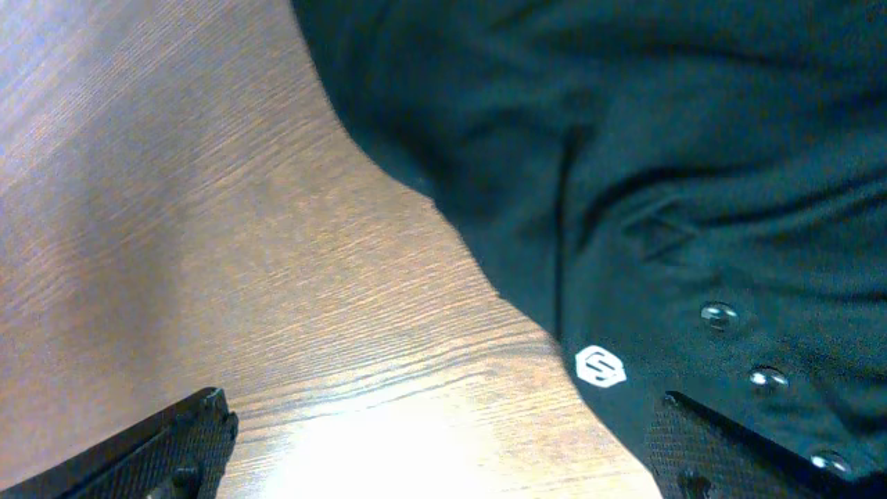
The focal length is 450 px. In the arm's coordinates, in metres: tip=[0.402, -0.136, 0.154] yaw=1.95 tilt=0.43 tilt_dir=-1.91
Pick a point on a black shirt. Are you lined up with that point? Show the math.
Black shirt: at (639, 140)
Going straight down, the gripper lands at: (530, 281)
Offset right in the image ≈ 0.045 m
Offset up in the image ≈ 0.067 m
Image right, in the arm's axes = (cos(yaw), sin(yaw)) = (cos(1.95), sin(1.95)) = (-0.370, 0.929)
Image up, in the arm's axes = (-sin(yaw), cos(yaw)) = (-0.929, -0.370)
Move = offset right × image right + offset up × image up = 0.045 × (-0.370, 0.929) + 0.067 × (-0.929, -0.370) = (-0.079, 0.017) m
Target = tip + move = (0.402, -0.136) + (-0.079, 0.017) = (0.323, -0.119) m
Length of the move = √((-0.079)² + 0.017²) = 0.081 m
Lined up (within 0.02 m)? 0.081 ≥ 0.02, so no
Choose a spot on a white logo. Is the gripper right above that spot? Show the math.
White logo: at (599, 365)
Going straight down, the gripper lands at: (530, 281)
Offset right in the image ≈ 0.034 m
Offset up in the image ≈ -0.042 m
Image right, in the arm's axes = (cos(yaw), sin(yaw)) = (cos(1.95), sin(1.95)) = (-0.370, 0.929)
Image up, in the arm's axes = (-sin(yaw), cos(yaw)) = (-0.929, -0.370)
Move = offset right × image right + offset up × image up = 0.034 × (-0.370, 0.929) + (-0.042) × (-0.929, -0.370) = (0.026, 0.047) m
Target = tip + move = (0.402, -0.136) + (0.026, 0.047) = (0.428, -0.089) m
Length of the move = √(0.026² + 0.047²) = 0.054 m
Lined up (within 0.02 m)? 0.054 ≥ 0.02, so no
